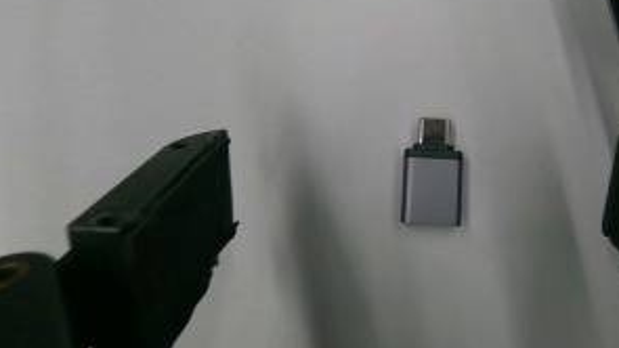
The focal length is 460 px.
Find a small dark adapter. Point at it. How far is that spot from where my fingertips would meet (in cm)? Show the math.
Where the fingertips would meet: pixel (408, 145), depth ≈ 11.2 cm
Small dark adapter: pixel (433, 160), depth ≈ 11.3 cm
Forward = object depth - fingertip depth = 11.3 - 11.2 = 0.1 cm
Right of the fingertips ≈ 0.6 cm
Down from the fingertips ≈ 0.4 cm
Distance = √(forward² + right² + down²) = √(0.1² + 0.6² + 0.4²) = 0.7 cm
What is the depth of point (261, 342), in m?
0.113
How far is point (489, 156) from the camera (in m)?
0.118
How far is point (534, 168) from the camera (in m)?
0.117
